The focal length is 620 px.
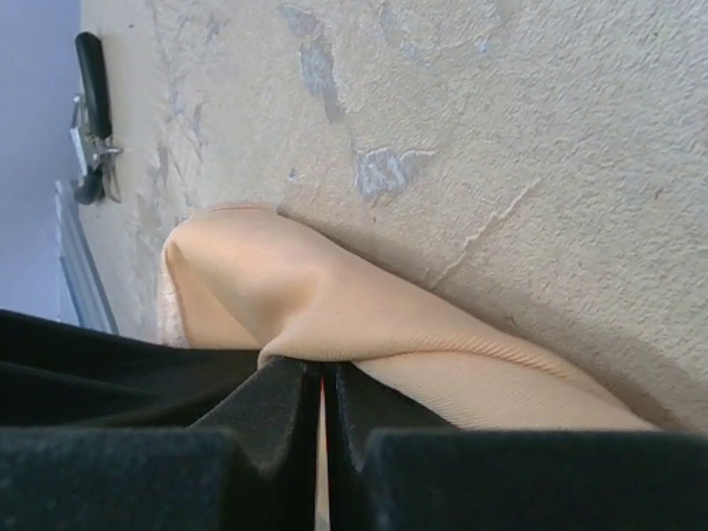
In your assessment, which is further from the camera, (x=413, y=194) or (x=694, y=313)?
(x=413, y=194)

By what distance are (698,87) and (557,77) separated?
22mm

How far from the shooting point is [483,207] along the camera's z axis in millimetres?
115

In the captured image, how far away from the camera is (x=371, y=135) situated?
14.2cm

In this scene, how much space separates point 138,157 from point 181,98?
0.076 meters

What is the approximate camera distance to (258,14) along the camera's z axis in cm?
18.1

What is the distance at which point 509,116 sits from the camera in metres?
0.107

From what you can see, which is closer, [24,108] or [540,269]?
[540,269]

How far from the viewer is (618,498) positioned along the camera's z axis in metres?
0.032

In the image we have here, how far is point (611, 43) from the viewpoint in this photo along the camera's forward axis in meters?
0.090

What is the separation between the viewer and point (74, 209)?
50.3 centimetres

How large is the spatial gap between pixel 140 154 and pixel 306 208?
17.1 cm

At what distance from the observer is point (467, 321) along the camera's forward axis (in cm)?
11.2

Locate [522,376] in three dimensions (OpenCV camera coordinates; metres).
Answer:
(0.027, 0.018, 0.101)

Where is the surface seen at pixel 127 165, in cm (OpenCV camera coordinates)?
(-12.4, -5.5, 33.2)

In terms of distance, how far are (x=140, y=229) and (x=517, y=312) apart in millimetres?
259

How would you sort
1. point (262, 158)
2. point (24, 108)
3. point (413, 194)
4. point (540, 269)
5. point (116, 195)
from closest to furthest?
point (540, 269), point (413, 194), point (262, 158), point (116, 195), point (24, 108)

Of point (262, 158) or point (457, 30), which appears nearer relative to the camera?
point (457, 30)

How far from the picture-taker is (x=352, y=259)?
136mm

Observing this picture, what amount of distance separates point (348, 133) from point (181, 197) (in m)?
0.132

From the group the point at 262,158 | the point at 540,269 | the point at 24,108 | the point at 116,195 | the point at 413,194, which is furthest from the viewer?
the point at 24,108

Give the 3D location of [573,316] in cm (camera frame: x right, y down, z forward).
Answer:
(3.5, 0.8, 10.2)

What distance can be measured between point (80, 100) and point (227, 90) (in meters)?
0.215
